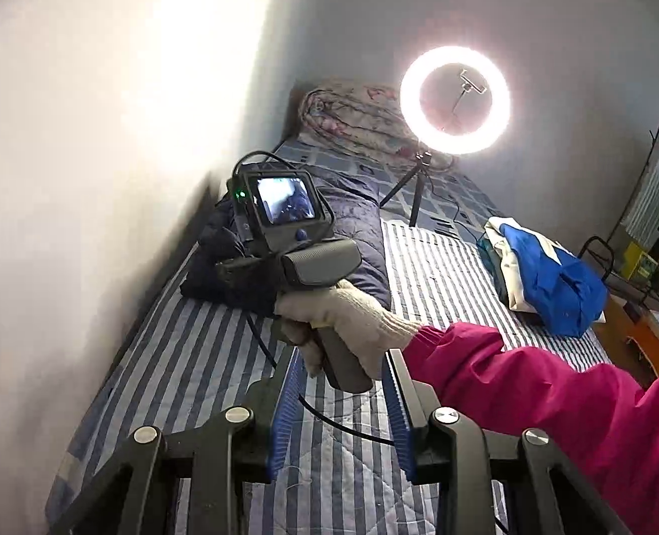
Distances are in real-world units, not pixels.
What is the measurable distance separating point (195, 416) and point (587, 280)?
754 millimetres

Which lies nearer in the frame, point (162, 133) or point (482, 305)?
point (162, 133)

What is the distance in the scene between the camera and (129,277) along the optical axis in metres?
0.32

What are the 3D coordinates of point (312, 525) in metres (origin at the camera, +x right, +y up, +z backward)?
(-0.016, -0.215, -0.190)

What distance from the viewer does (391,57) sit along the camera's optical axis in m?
1.26

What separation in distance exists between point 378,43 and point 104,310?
1.59 meters

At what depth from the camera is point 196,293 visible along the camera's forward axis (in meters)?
0.37

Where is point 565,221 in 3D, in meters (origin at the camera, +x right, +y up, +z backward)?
(1.649, 0.344, -1.675)

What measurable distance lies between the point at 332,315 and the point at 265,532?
19.8 centimetres

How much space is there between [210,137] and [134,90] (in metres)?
0.24

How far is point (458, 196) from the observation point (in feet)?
3.67

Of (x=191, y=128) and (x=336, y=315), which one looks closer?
(x=336, y=315)

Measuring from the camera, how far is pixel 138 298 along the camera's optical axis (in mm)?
340

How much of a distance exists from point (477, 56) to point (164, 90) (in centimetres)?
59.0

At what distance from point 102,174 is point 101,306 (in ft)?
0.45

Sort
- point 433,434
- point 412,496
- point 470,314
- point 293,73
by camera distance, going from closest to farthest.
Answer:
point 433,434, point 412,496, point 470,314, point 293,73

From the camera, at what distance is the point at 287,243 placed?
0.865 ft

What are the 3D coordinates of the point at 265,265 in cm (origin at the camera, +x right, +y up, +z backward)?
(-5.5, 0.2, -25.8)

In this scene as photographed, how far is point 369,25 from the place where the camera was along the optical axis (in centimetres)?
117.5

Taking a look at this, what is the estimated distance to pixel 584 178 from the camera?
1.47 metres

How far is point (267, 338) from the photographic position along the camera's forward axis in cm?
35.2

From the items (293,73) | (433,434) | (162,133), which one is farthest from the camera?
(293,73)
